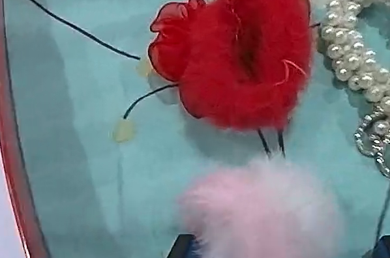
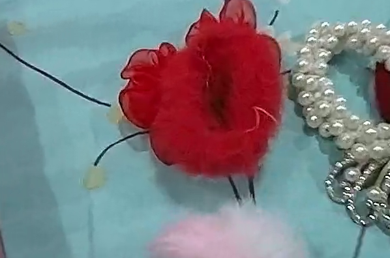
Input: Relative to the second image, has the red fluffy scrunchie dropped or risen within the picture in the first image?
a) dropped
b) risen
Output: b)
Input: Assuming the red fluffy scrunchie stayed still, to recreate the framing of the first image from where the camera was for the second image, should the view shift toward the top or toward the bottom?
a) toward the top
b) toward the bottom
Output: b)
